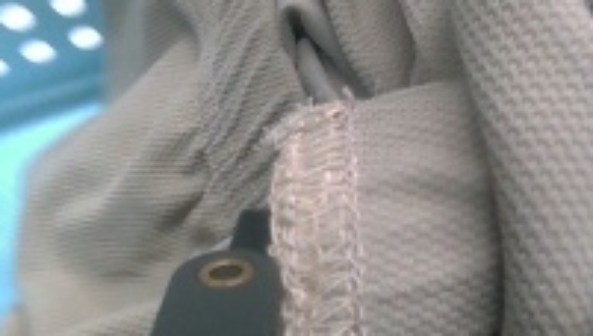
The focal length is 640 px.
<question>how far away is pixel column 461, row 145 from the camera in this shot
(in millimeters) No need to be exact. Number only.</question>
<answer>87</answer>
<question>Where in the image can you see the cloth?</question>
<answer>column 408, row 163</answer>
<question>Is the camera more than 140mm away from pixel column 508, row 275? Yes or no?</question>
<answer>no</answer>
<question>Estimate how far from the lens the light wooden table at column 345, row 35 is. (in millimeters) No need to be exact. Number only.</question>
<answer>not found</answer>
